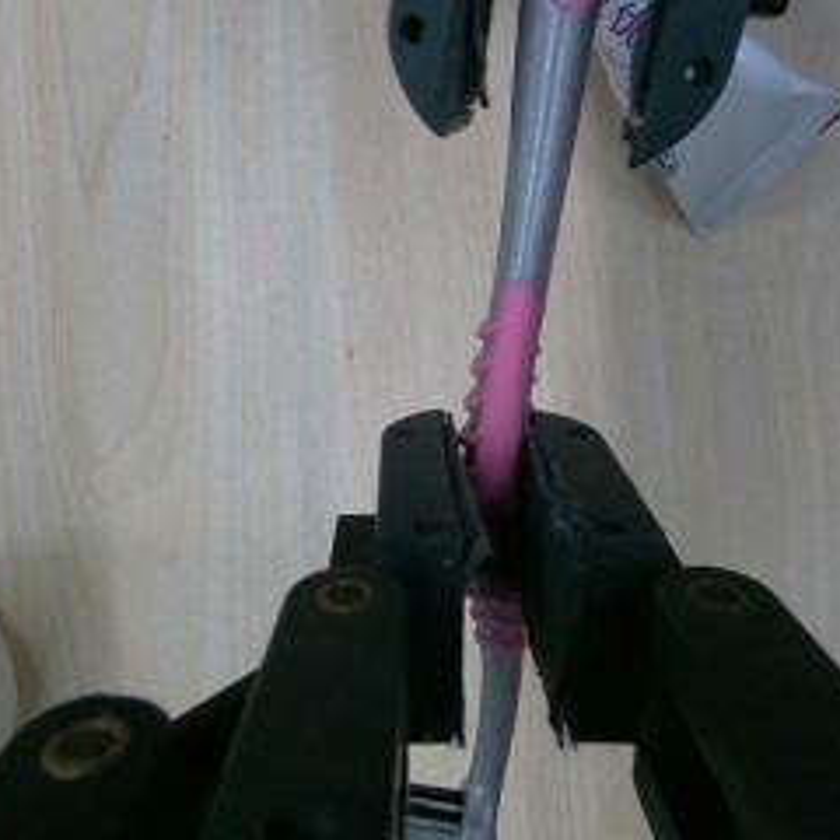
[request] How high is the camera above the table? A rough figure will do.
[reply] 194 mm
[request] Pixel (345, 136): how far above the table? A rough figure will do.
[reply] 0 mm
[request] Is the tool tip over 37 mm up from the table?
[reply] yep
